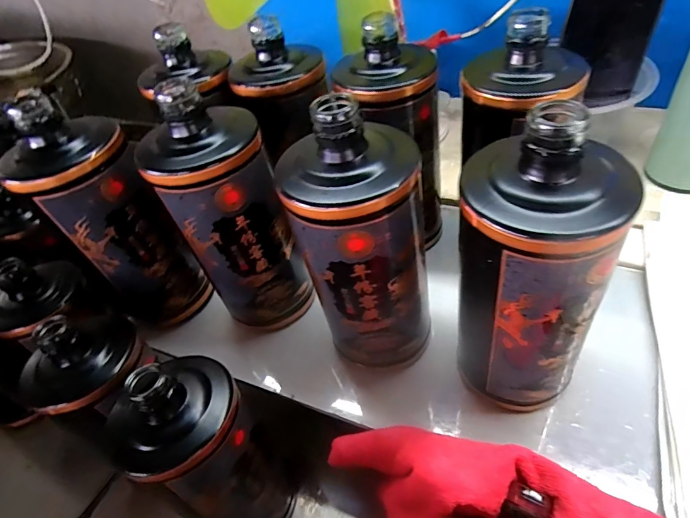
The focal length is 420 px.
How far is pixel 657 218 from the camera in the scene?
13.67 inches

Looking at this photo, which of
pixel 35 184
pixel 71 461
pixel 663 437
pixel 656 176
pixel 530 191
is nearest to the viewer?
pixel 530 191

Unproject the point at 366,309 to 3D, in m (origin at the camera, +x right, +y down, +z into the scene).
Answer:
(0.014, 0.032, 0.264)

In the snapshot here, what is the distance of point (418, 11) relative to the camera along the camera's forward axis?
46.9 cm

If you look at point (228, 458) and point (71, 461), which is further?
point (71, 461)

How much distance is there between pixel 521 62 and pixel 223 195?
8.18 inches

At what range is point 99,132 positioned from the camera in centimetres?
31.4

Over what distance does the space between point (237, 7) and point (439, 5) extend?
22.3 cm

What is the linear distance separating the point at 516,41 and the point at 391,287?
0.568 feet

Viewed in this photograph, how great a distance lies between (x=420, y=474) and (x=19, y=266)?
361 mm

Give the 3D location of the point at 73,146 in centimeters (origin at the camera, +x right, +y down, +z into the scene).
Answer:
(-18.3, -7.6, 29.9)

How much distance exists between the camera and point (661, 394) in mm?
265

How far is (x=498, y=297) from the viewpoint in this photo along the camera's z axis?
0.207 m

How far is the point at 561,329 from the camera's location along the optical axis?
0.212 m

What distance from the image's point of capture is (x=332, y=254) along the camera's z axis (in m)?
0.233

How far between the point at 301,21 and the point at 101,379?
35.3 cm

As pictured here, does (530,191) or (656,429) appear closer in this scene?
(530,191)

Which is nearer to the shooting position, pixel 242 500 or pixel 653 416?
pixel 653 416

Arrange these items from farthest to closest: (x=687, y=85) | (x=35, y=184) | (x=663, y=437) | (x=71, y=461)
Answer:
(x=71, y=461), (x=687, y=85), (x=35, y=184), (x=663, y=437)

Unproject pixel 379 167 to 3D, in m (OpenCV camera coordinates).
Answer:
(0.019, -0.048, 0.219)

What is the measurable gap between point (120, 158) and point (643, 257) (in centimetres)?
41.2

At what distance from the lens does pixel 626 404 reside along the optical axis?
0.271 meters

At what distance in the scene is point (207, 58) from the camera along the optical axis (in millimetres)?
373
